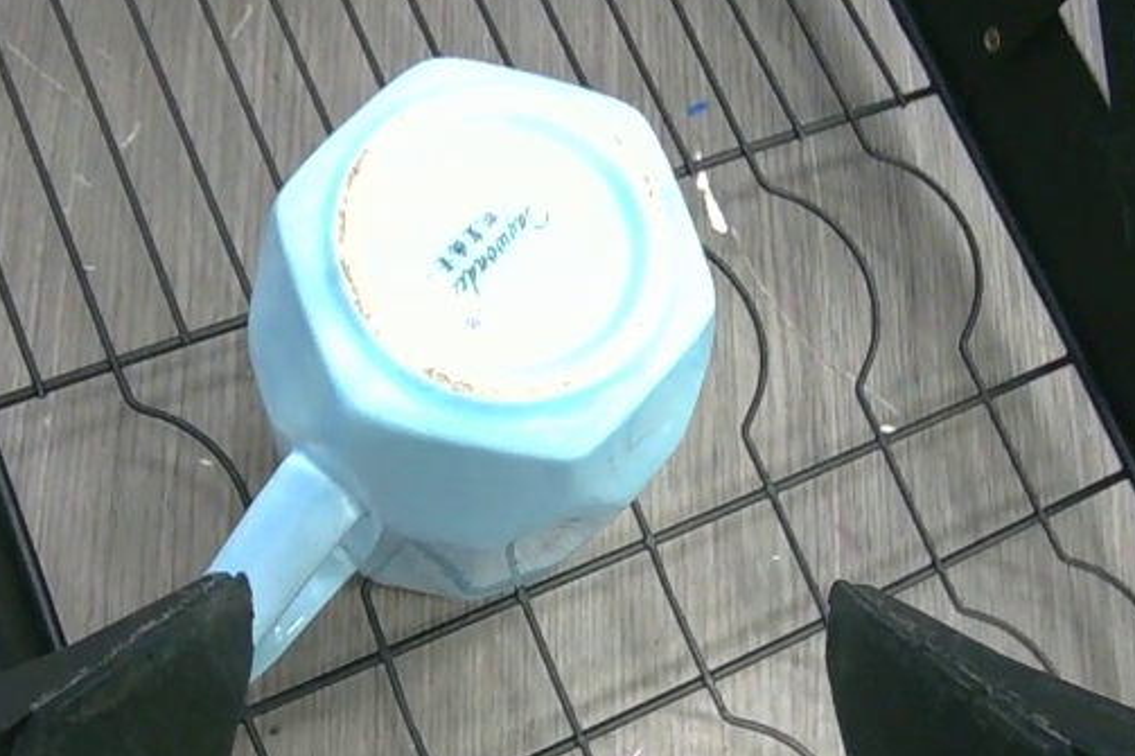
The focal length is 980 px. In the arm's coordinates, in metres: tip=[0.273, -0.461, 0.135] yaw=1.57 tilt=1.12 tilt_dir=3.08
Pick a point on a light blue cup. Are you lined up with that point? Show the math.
Light blue cup: at (484, 314)
Where the gripper would land if lowered straight down: (488, 651)
Offset right in the image ≈ -0.010 m
Offset up in the image ≈ 0.035 m
Image right, in the arm's axes = (cos(yaw), sin(yaw)) = (cos(1.57), sin(1.57)) = (0.001, 1.000)
Image up, in the arm's axes = (-sin(yaw), cos(yaw)) = (-1.000, 0.001)
Move = offset right · image right + offset up · image up = -0.010 · (0.001, 1.000) + 0.035 · (-1.000, 0.001) = (-0.035, -0.010) m
Target = tip + move = (0.273, -0.461) + (-0.035, -0.010) = (0.238, -0.471) m
Length of the move = √((-0.035)² + (-0.010)²) = 0.036 m
Lined up (within 0.02 m)? 0.036 ≥ 0.02, so no
